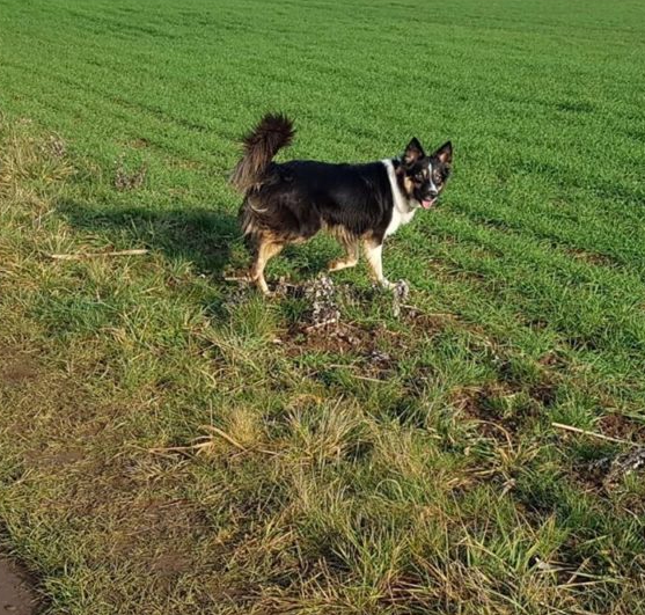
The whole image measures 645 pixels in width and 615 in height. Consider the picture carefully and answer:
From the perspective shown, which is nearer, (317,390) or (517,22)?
(317,390)

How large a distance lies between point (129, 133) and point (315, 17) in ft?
63.9

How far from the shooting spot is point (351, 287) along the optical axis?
636cm

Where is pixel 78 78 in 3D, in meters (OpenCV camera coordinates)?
(-4.83, -4.53, 16.79)

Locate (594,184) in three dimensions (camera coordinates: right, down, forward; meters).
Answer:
(3.04, -1.38, 9.72)

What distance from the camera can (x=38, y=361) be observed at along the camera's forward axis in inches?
203

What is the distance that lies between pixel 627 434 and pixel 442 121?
30.9 feet

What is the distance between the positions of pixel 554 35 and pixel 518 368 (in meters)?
23.1

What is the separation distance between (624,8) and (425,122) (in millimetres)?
25867

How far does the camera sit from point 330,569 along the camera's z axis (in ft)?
11.4

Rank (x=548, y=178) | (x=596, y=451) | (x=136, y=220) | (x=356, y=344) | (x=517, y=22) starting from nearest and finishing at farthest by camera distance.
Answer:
(x=596, y=451) < (x=356, y=344) < (x=136, y=220) < (x=548, y=178) < (x=517, y=22)

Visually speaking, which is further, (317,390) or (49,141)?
(49,141)

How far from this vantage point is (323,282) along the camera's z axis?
19.8ft

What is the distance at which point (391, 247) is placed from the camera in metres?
7.58

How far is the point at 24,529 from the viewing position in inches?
143

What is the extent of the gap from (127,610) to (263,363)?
2133 millimetres

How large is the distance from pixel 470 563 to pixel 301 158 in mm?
7934

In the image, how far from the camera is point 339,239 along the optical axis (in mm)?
6305

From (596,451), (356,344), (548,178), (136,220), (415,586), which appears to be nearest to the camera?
(415,586)

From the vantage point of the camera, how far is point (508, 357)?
5.34 m

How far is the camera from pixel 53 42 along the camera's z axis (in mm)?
21910

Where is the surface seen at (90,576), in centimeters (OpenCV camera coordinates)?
(-90, 104, 338)

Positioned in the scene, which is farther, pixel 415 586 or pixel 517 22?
pixel 517 22
